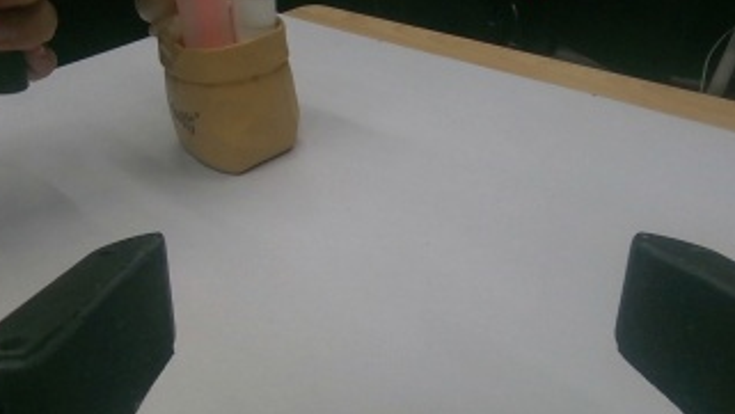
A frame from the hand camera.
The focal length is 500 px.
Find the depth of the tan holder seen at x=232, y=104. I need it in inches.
10.7 inches
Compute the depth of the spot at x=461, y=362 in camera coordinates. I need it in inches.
7.6 inches
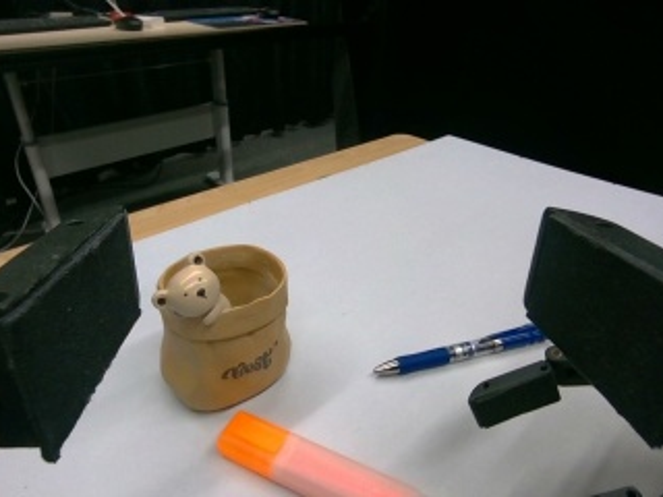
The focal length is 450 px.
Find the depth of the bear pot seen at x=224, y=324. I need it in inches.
9.6 inches
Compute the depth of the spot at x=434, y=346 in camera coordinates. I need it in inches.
13.3 inches
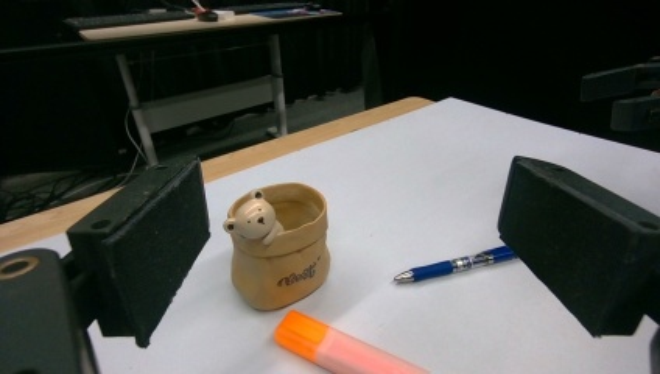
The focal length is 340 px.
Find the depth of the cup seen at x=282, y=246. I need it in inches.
9.7 inches
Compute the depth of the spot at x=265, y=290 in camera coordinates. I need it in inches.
10.3 inches
